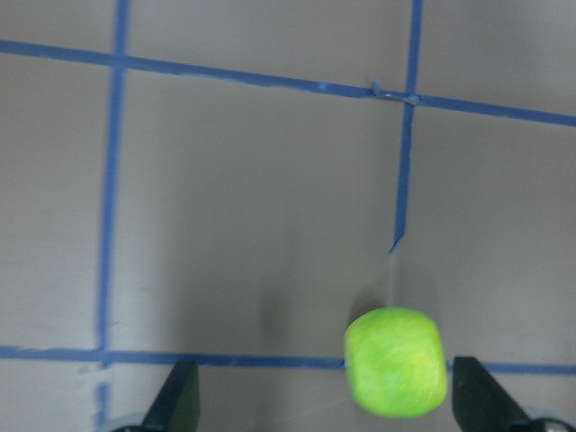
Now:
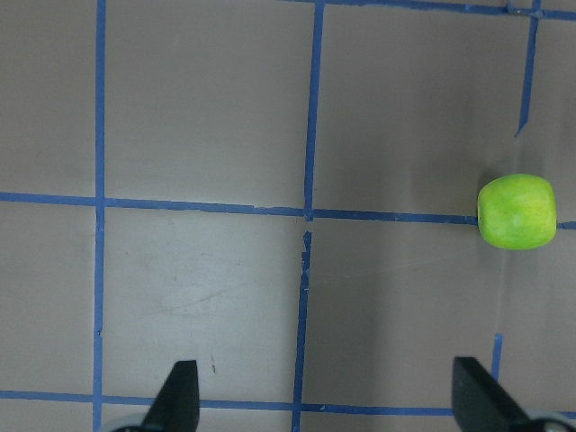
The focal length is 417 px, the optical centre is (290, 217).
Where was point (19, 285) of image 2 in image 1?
out of view
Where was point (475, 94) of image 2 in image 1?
[339, 200]
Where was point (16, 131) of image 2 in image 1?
out of view
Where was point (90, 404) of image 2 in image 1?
out of view
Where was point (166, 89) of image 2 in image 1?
out of view
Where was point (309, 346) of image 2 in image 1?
out of view
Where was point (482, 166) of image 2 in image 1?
[352, 288]
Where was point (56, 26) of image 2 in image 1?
out of view
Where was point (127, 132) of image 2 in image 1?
out of view
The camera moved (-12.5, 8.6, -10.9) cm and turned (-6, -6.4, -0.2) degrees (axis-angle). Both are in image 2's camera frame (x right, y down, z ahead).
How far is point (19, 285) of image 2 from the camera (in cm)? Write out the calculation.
Match in image 1: out of view, so can't triangulate
Depth by eye ≈ 48.8 cm
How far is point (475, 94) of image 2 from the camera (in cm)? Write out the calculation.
Match in image 1: (339, 200)
Lens distortion: small
Without the rotation = (339, 200) rotated by (6, 6.4, 0.2) degrees = (388, 155)
Parallax in x = 388 − 475 = -87 px
Pixels from centre = 388 − 290 = 98 px
Depth = (focal length × move right − pixels from centre × move ahead) / parallax = (417 × (-12.5) − 98 × (-10.9)) / (-87) = (-5212.5 − (-1068.2)) / (-87) = -4144.3 / (-87) = 47.6 cm
